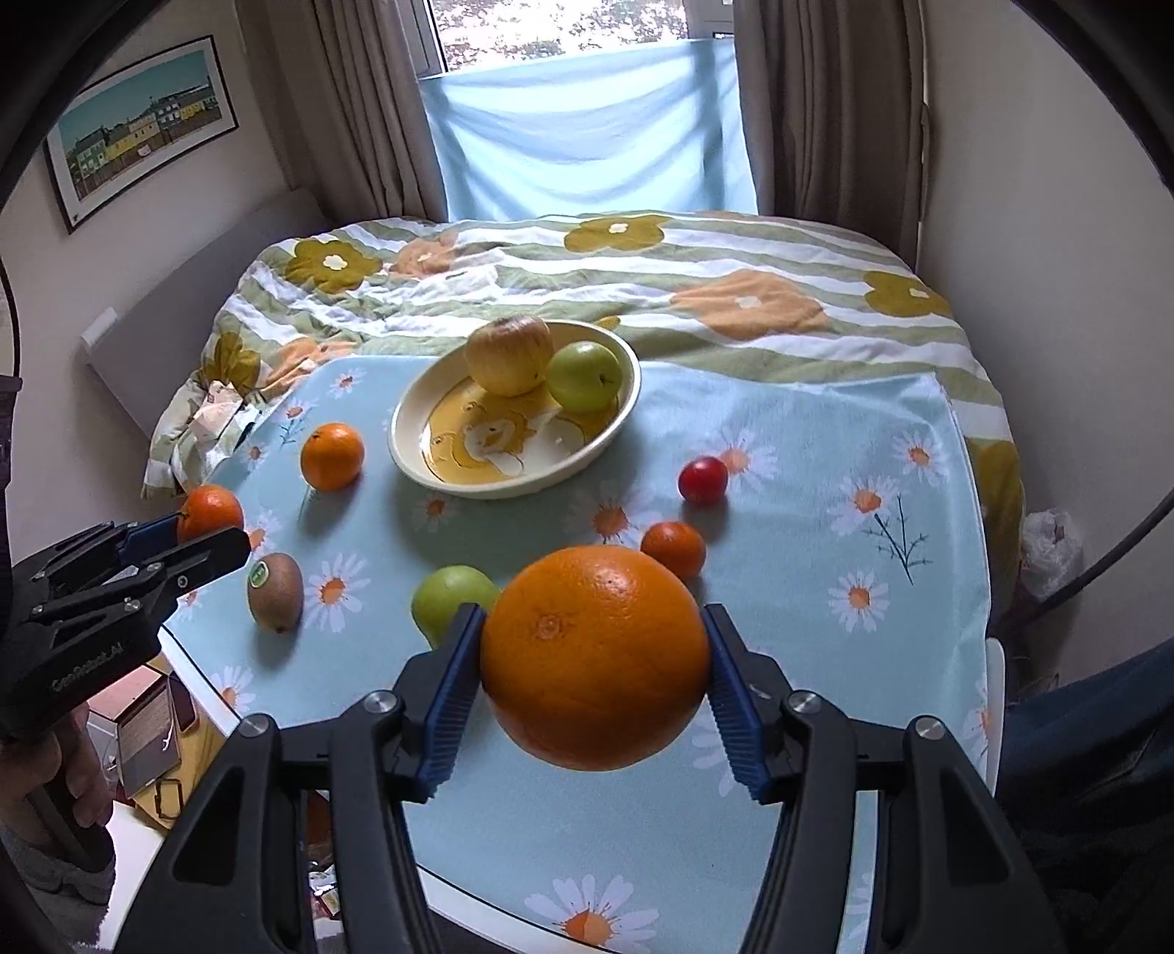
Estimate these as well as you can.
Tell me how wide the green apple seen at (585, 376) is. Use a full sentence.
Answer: The real-world width of the green apple seen at (585, 376) is close to 5.3 centimetres.
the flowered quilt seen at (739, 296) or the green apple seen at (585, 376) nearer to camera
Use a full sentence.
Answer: Looking at the flowered quilt seen at (739, 296) and the green apple seen at (585, 376), the camera sits closer to the green apple.
